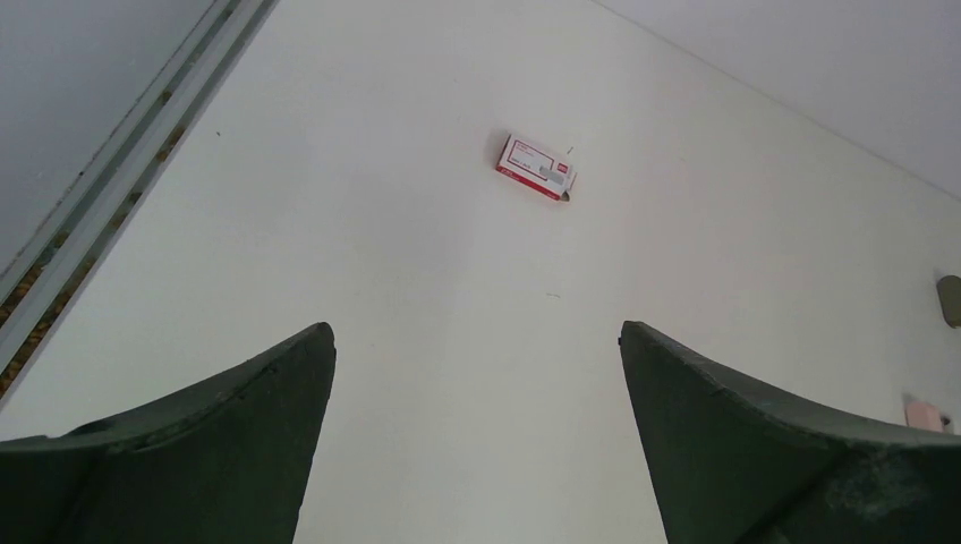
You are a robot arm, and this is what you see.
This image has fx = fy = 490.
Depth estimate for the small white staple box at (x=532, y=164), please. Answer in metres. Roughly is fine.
0.46 metres.
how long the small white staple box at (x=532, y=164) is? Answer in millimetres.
74 millimetres.
